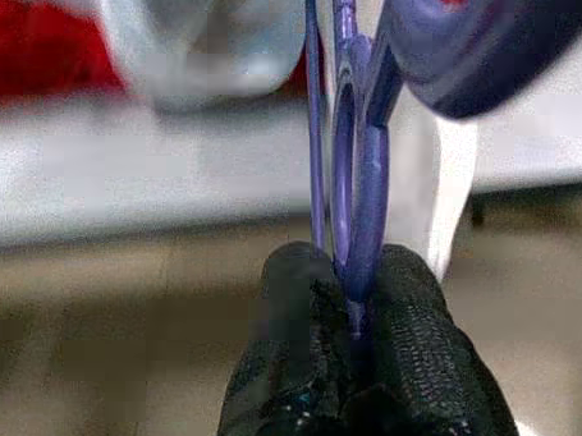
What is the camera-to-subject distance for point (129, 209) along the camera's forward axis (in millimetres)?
267

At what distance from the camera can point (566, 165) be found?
248 mm

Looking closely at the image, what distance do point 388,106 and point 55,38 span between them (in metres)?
0.311

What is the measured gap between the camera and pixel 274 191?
0.262m

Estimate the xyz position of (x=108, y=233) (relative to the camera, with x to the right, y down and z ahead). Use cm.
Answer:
(-9.0, 0.8, 25.9)

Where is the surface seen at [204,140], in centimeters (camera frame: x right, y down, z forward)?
(-4.9, -4.4, 30.1)

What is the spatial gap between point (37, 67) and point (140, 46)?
0.332ft

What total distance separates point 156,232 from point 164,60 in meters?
0.094

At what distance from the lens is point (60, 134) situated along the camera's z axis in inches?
12.83

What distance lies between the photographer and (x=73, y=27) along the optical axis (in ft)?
1.057

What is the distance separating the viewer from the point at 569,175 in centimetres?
24.3

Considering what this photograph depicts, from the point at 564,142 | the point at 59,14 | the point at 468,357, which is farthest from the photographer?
the point at 59,14

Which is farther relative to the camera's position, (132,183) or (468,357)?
(132,183)

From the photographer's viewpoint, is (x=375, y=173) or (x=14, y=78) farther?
(x=14, y=78)

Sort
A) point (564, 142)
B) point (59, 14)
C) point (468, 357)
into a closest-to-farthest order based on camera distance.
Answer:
point (468, 357) < point (564, 142) < point (59, 14)

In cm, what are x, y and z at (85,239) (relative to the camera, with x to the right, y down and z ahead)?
(-10.2, 1.1, 26.1)

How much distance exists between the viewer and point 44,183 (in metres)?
0.293

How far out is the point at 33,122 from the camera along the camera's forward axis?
34.2 centimetres

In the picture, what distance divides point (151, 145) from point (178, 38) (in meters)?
0.062

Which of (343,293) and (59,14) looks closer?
(343,293)

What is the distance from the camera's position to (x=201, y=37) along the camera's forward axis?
0.280 metres

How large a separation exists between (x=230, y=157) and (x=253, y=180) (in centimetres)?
2.5

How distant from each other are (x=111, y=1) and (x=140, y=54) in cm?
2.8
